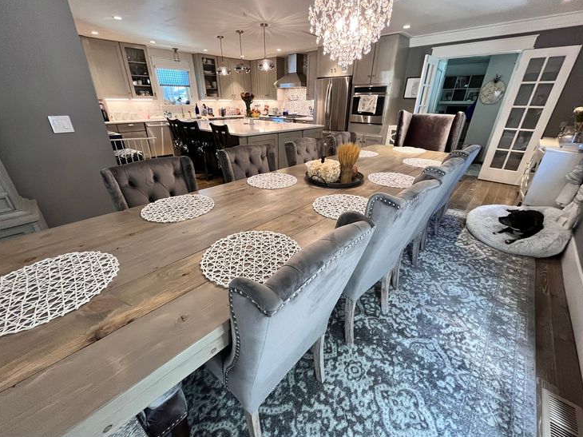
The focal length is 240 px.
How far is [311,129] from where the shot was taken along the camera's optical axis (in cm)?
459

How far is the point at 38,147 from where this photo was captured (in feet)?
5.93

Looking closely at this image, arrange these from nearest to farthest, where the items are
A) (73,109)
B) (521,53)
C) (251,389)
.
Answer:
(251,389) < (73,109) < (521,53)

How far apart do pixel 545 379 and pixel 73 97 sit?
358cm

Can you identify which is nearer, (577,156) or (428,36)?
(577,156)

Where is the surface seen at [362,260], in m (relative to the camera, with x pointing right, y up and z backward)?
(0.33, -0.19, -1.11)

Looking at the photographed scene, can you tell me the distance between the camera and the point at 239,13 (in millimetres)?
3518

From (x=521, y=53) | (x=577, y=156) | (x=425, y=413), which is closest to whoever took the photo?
(x=425, y=413)

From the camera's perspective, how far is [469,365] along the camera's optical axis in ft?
4.42

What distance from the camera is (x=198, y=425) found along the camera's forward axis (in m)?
1.08

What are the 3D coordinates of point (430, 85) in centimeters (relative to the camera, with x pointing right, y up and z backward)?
(257, 247, -443)

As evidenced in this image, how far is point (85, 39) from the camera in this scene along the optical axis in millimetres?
4652

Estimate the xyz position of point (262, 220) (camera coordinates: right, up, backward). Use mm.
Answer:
(-152, -8, -1245)

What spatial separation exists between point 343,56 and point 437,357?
2817mm

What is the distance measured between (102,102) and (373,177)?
6.23 meters

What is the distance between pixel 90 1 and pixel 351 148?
4.01 metres

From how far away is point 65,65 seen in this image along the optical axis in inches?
69.8

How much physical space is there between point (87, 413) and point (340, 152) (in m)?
1.67

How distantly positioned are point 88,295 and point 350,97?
5.64m

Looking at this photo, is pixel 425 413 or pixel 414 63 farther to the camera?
pixel 414 63

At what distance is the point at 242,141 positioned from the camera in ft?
11.4

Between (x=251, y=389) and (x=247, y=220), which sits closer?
(x=251, y=389)

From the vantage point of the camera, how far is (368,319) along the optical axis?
163 centimetres
